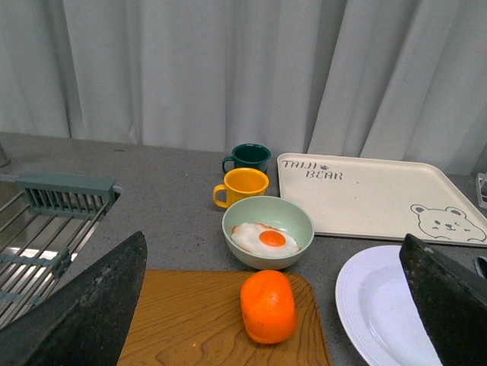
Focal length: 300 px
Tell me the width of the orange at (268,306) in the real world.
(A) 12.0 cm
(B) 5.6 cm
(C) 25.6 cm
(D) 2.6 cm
(B)

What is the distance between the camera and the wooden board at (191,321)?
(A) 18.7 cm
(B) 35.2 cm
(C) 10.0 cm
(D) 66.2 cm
(B)

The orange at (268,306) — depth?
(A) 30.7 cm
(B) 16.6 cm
(A)

